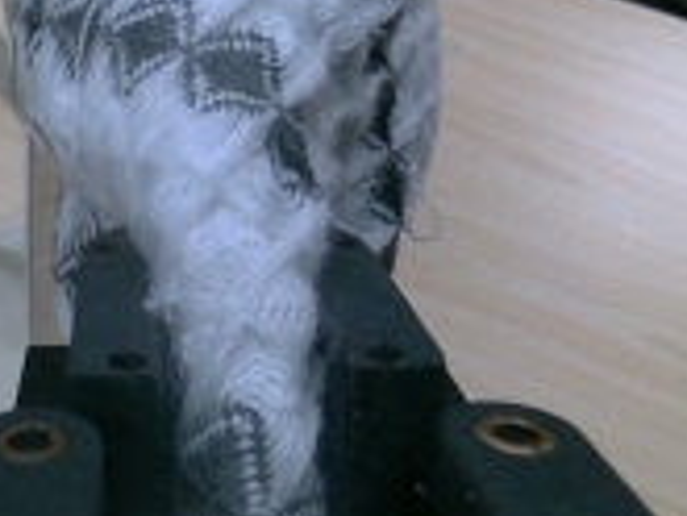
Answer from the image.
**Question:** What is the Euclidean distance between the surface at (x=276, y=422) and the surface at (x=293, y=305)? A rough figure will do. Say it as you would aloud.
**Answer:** one centimetre

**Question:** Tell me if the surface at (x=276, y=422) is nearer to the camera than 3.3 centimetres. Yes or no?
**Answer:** no

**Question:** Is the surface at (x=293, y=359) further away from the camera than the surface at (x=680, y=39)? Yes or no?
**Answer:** no

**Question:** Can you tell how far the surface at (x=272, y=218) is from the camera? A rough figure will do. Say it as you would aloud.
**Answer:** nine centimetres

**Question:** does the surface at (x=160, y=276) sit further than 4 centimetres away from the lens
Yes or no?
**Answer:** yes

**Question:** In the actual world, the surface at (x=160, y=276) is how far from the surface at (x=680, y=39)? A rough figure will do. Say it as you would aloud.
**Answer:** thirty-seven centimetres

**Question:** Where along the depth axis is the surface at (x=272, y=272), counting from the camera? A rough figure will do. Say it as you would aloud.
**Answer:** nine centimetres

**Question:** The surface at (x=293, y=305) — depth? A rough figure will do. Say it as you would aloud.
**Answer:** nine centimetres

